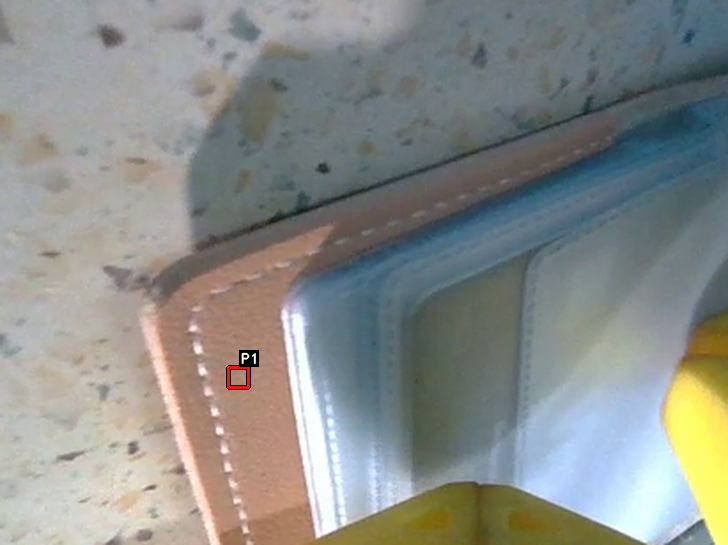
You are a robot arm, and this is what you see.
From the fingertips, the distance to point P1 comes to 4.1 cm.
